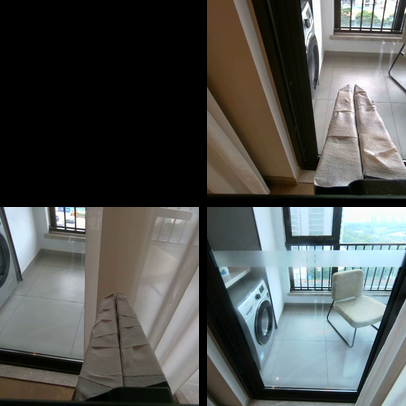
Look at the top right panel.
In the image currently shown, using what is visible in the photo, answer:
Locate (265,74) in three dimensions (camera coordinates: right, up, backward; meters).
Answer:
(-0.134, 0.084, -0.649)

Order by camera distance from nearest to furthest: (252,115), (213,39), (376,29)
(213,39)
(252,115)
(376,29)

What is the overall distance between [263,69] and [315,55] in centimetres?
77.6

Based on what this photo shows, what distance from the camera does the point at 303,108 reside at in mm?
860

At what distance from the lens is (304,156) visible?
1.12 m

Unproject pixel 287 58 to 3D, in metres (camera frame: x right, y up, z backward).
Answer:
(-0.067, 0.147, -0.696)

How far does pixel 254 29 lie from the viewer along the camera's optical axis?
56.7 centimetres

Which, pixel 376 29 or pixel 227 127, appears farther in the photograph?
pixel 376 29

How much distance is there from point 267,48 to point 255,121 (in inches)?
11.60

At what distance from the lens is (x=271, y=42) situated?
61.6cm

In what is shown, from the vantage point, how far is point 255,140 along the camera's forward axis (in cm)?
85.3

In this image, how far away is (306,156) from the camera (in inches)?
44.52

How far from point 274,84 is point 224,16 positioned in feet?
0.91

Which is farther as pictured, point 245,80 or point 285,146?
point 285,146

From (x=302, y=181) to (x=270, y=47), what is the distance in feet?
2.75

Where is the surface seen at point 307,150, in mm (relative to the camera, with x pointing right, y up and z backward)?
(10, -304, -1088)

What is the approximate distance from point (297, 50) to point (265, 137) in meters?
0.40

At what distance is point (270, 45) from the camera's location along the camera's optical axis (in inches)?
24.52

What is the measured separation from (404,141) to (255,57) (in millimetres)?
1081

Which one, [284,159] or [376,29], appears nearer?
[284,159]

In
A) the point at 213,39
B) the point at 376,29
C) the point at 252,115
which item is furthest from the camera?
the point at 376,29

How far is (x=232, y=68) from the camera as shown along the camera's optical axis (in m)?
0.60

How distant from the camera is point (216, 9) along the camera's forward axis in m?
0.49
